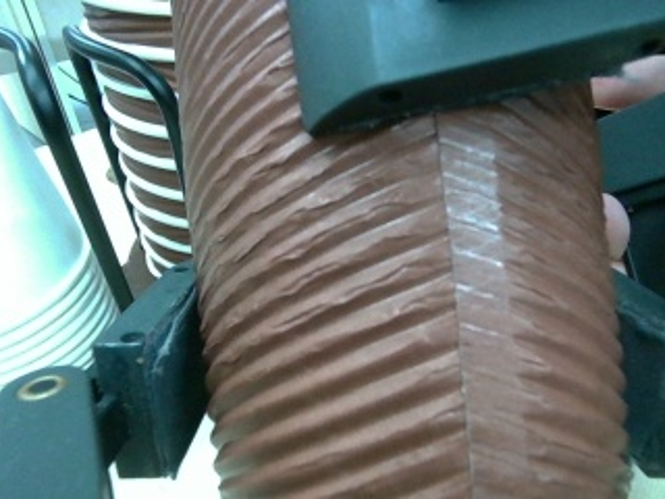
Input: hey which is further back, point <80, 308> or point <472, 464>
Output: point <80, 308>
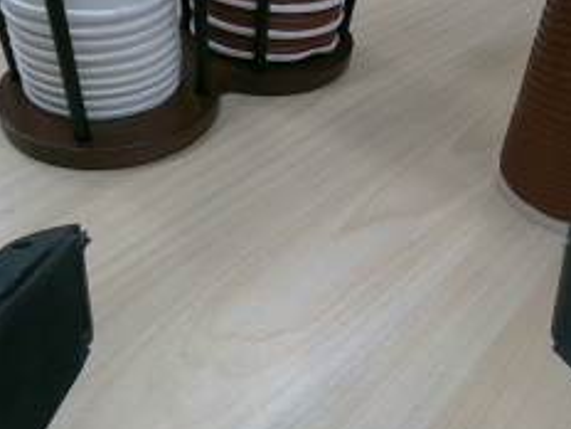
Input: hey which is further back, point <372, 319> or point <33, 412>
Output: point <372, 319>
